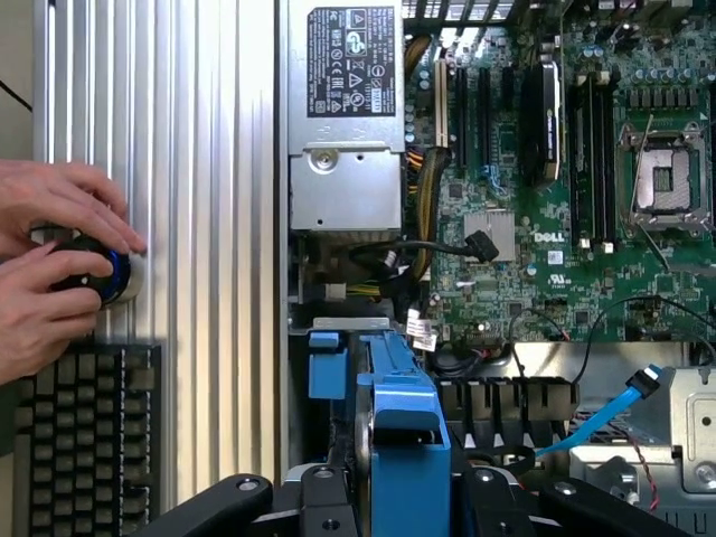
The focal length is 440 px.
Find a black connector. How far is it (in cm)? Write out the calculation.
Location: (481, 246)
Edge pixels: (472, 234), (490, 261)
Apparent span = √((490 - 472)² + (261 - 234)²) = 32 px
Actual span ≈ 2.4 cm
Distance = focal length · actual span / apparent span = 440 · 2.4 / 32 = 33.0 cm
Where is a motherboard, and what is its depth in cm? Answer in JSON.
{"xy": [580, 128], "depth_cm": 37.9}
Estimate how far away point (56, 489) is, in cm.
38.6
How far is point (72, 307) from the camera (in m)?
0.340
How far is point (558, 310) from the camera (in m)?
0.390
